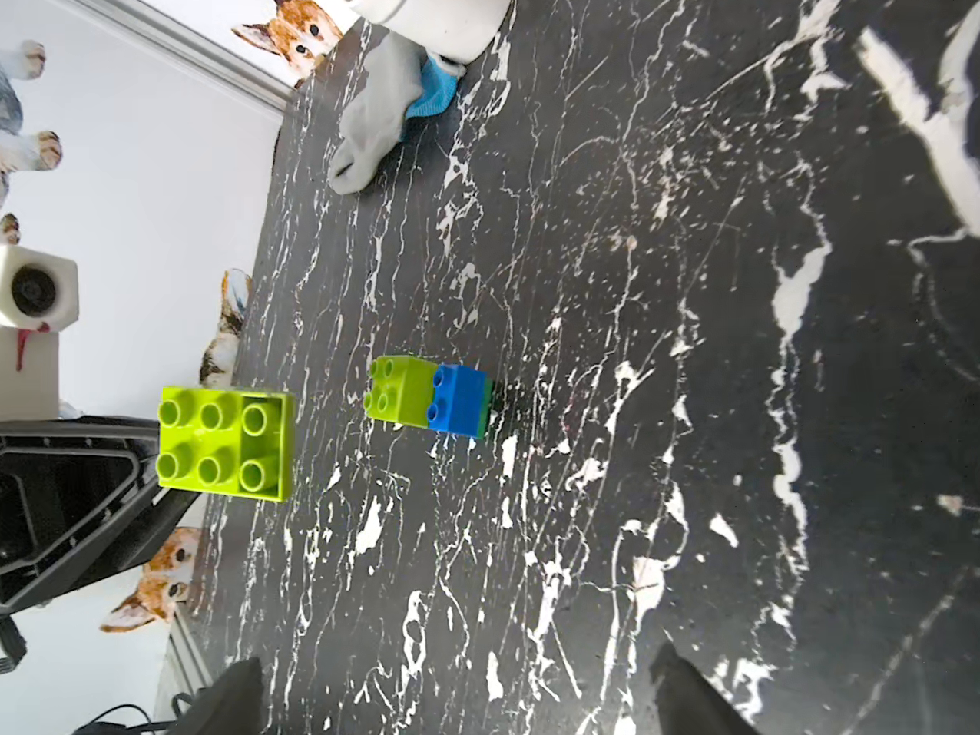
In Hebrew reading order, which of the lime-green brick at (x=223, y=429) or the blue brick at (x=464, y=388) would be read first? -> the blue brick
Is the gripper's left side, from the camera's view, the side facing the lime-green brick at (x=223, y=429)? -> yes
